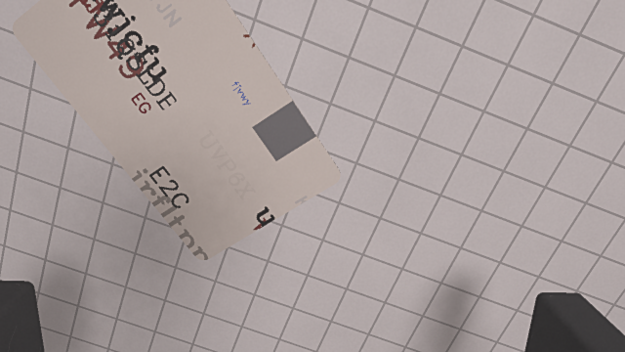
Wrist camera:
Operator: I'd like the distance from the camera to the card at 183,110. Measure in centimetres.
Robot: Estimated at 13.1 centimetres.
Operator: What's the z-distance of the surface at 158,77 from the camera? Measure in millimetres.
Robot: Somewhere near 128 millimetres.
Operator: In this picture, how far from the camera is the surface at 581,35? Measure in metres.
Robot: 0.121 metres, roughly.
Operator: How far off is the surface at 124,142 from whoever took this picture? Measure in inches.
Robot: I'd estimate 5.3 inches.
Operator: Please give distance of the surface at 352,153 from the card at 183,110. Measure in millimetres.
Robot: Somewhere around 50 millimetres.
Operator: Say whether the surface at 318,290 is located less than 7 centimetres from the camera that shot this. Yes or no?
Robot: No
